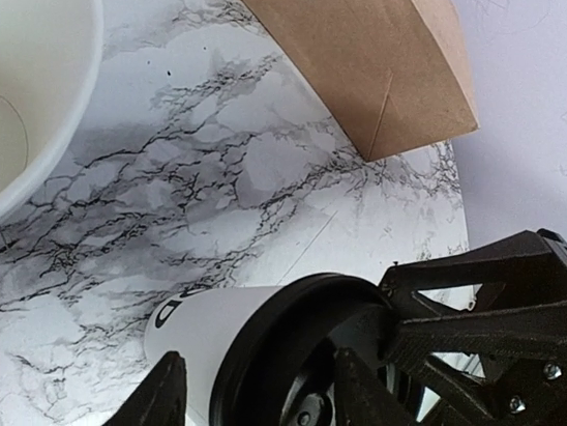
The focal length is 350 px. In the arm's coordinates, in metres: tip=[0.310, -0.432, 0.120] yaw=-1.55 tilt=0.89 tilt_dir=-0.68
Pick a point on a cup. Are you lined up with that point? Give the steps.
Cup: at (11, 8)
Where the gripper would land, going straight down: (259, 366)
Offset right in the picture ≈ -0.081 m
Offset up in the picture ≈ 0.106 m
Picture right, in the arm's axes = (cos(yaw), sin(yaw)) = (cos(-1.55), sin(-1.55)) = (0.021, -1.000)
Picture up, in the arm's axes = (-sin(yaw), cos(yaw)) = (1.000, 0.021)
Move = offset right × picture right + offset up × picture up = -0.081 × (0.021, -1.000) + 0.106 × (1.000, 0.021) = (0.104, 0.083) m
Target = tip + move = (0.310, -0.432) + (0.104, 0.083) = (0.414, -0.349) m
Length of the move = √(0.104² + 0.083²) = 0.133 m
Lined up (within 0.02 m)? 0.133 ≥ 0.02, so no
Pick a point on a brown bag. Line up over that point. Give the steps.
Brown bag: at (354, 3)
Where the gripper would land, going straight down: (259, 366)
Offset right in the picture ≈ 0.117 m
Offset up in the picture ≈ 0.210 m
Picture right, in the arm's axes = (cos(yaw), sin(yaw)) = (cos(-1.55), sin(-1.55)) = (0.021, -1.000)
Picture up, in the arm's axes = (-sin(yaw), cos(yaw)) = (1.000, 0.021)
Move = offset right × picture right + offset up × picture up = 0.117 × (0.021, -1.000) + 0.210 × (1.000, 0.021) = (0.212, -0.113) m
Target = tip + move = (0.310, -0.432) + (0.212, -0.113) = (0.522, -0.545) m
Length of the move = √(0.212² + (-0.113)²) = 0.240 m
Lined up to begin with (within 0.02 m)? 0.240 ≥ 0.02, so no
